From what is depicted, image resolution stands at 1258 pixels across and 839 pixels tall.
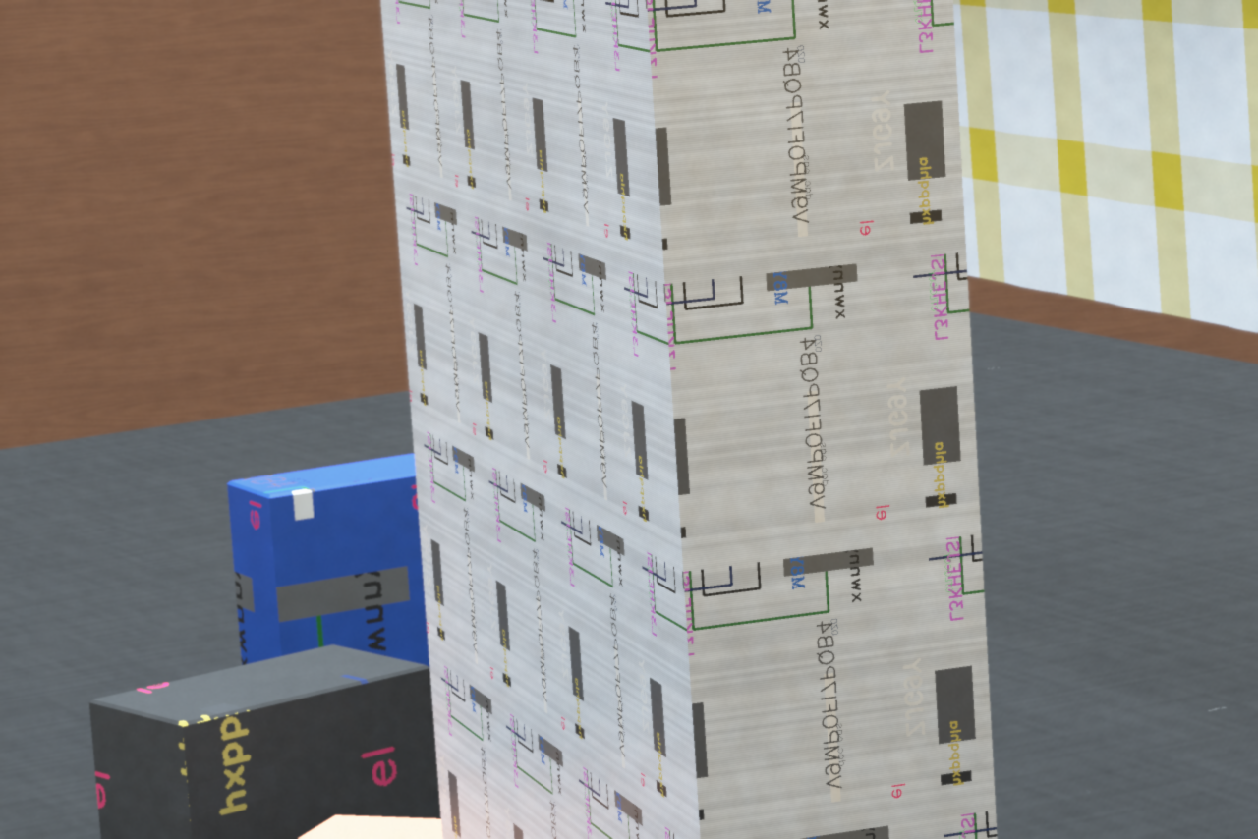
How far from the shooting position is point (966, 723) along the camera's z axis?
2.658 feet

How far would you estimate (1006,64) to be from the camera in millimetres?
1189

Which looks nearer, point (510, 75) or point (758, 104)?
point (758, 104)

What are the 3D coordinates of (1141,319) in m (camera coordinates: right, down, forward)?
(0.492, -0.096, 4.251)

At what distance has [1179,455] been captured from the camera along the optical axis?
1599 mm

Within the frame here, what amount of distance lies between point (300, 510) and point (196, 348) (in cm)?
288.1

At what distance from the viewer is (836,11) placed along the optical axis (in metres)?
0.783

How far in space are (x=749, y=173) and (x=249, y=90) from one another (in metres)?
3.331

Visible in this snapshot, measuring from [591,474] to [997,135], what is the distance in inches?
15.29

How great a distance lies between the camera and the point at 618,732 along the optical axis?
840 mm

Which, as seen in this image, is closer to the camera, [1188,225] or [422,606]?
[1188,225]

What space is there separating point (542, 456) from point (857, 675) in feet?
0.321

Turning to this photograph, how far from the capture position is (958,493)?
31.63 inches

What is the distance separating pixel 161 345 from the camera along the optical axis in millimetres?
4106

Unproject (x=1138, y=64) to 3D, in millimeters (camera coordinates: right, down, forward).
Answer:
(130, -91, 1128)

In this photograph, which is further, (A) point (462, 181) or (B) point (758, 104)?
(A) point (462, 181)

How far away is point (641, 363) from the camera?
0.800m
